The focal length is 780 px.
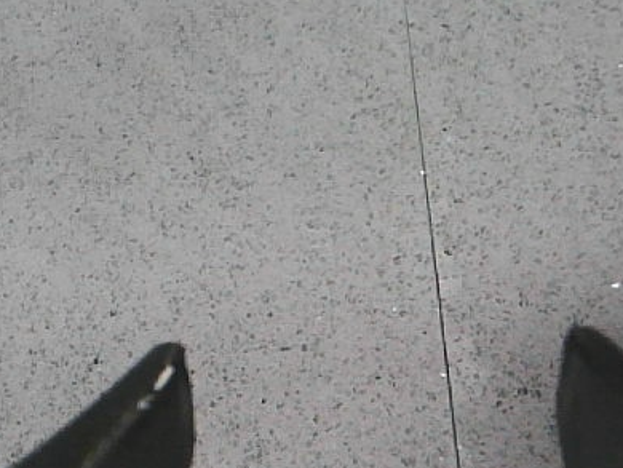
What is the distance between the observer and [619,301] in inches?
12.42

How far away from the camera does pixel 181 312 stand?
38.2 centimetres

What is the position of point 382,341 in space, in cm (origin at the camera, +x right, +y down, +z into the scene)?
(3.1, 4.6, 34.4)

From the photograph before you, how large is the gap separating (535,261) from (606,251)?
0.095 ft

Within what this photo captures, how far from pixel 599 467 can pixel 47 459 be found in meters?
0.064

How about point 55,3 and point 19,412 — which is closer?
point 19,412

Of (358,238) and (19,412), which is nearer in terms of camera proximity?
(358,238)

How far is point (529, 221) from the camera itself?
33.9 centimetres

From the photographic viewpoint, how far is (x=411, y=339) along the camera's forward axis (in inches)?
13.38

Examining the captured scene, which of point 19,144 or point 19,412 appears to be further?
point 19,144

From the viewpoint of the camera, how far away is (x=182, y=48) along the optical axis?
1.433 ft

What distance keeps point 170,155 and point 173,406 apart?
1.059ft

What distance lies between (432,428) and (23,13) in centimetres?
35.0

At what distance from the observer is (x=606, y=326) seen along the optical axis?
314mm

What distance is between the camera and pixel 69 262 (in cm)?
41.4

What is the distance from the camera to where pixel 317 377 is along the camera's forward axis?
34.9 cm

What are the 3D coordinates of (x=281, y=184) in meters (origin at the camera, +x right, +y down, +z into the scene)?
(-0.014, -0.024, 0.387)

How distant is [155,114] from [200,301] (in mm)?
111

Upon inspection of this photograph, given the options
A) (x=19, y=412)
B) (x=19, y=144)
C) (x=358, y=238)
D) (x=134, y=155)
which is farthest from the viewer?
(x=19, y=144)

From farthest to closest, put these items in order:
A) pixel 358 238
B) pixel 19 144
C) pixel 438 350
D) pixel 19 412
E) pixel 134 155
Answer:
pixel 19 144 → pixel 134 155 → pixel 19 412 → pixel 358 238 → pixel 438 350

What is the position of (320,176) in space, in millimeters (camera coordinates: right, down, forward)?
(4, -28, 381)

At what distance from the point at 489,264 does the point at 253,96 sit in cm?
15.5

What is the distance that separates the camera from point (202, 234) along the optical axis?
0.393 meters
